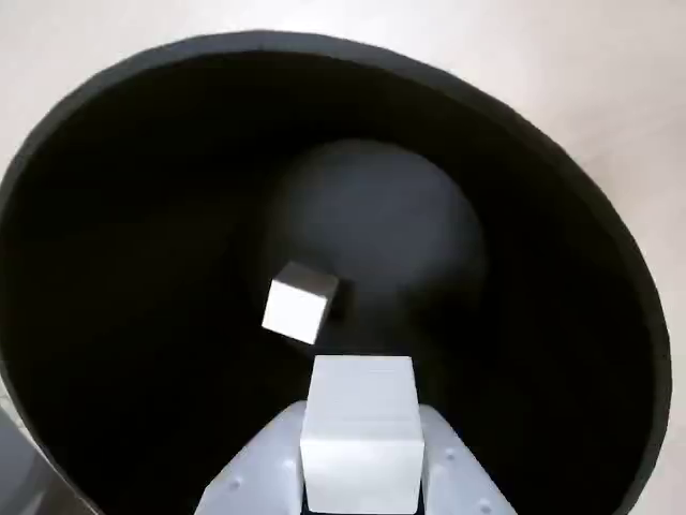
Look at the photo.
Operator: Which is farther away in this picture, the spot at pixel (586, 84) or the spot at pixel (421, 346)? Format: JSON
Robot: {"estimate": "spot at pixel (421, 346)"}
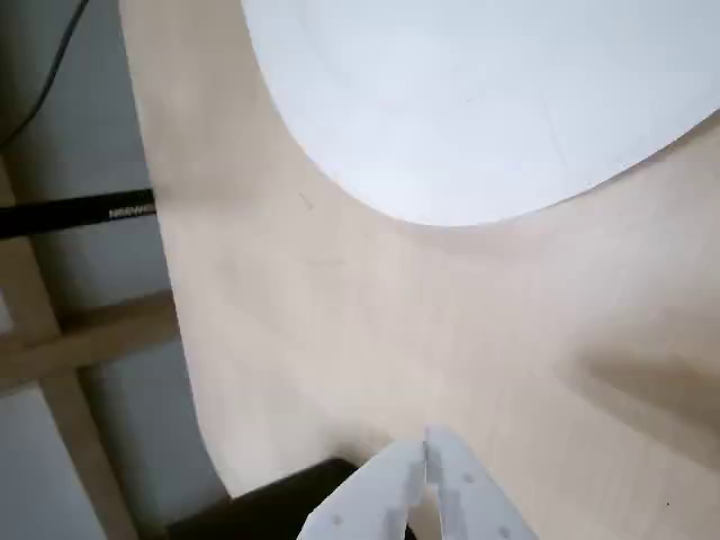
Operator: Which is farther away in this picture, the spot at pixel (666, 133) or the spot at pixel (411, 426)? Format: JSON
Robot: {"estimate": "spot at pixel (411, 426)"}
